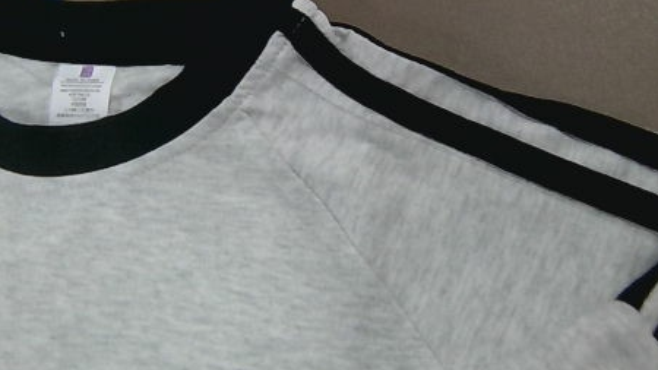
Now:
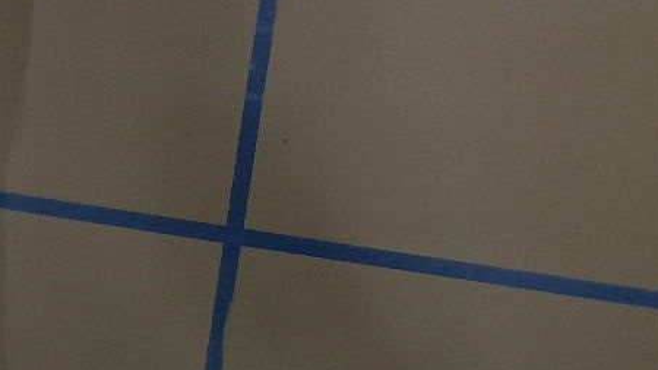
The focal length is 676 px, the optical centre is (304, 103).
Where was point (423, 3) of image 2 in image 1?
out of view
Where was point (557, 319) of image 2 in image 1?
out of view
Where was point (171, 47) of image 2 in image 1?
out of view
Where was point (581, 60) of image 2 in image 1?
out of view
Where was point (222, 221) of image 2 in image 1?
out of view
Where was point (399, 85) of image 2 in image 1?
out of view
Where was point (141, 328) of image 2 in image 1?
out of view
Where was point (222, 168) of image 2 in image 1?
out of view
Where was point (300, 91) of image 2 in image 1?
out of view
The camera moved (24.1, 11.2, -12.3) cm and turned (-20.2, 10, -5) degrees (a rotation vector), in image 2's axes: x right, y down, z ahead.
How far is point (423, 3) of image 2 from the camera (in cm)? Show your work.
Match in image 1: out of view, so can't triangulate
Estimated depth ≈ 36.0 cm
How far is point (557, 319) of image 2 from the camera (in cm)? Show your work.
Match in image 1: out of view, so can't triangulate
Estimated depth ≈ 37.2 cm
